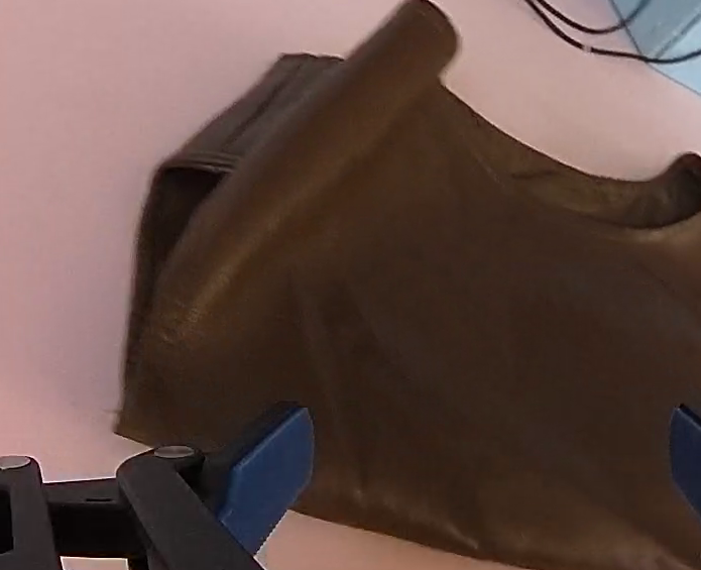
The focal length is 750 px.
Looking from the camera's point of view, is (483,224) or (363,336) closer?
(363,336)

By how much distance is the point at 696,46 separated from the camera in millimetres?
504

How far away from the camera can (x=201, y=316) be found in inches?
7.87

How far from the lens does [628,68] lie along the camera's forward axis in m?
0.502

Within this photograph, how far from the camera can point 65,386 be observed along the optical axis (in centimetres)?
18.8

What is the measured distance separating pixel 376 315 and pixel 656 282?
15.5cm

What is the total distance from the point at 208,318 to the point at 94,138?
0.262 ft

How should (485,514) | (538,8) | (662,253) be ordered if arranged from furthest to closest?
(538,8)
(662,253)
(485,514)

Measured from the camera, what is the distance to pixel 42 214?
0.211 metres

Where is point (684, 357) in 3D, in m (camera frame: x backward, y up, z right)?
(-0.304, -0.033, 0.144)

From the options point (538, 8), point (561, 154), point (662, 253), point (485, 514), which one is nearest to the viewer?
point (485, 514)

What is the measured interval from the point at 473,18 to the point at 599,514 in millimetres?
293

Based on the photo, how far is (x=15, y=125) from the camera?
221 mm

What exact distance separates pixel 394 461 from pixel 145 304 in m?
0.085

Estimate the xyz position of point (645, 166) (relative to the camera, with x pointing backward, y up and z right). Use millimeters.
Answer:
(-426, 71, 177)

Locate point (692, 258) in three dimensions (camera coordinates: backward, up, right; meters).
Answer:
(-0.346, 0.012, 0.169)

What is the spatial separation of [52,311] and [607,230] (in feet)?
0.787

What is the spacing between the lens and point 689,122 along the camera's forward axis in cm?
50.8

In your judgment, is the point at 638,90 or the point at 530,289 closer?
the point at 530,289

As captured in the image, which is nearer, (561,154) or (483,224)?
(483,224)

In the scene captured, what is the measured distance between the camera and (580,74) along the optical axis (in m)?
0.448

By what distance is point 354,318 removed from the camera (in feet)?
0.770

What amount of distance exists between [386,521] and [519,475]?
0.051 meters
